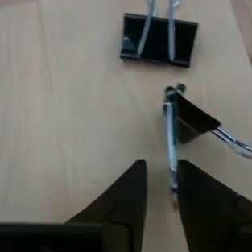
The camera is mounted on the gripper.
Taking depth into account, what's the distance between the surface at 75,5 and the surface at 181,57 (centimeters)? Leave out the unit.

6.1

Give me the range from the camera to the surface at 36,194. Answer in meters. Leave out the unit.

0.116

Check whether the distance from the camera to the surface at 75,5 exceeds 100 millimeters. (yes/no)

Yes

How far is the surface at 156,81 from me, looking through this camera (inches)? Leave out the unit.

4.8

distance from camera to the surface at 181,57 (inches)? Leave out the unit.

4.6

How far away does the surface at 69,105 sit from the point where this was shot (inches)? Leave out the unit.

4.8

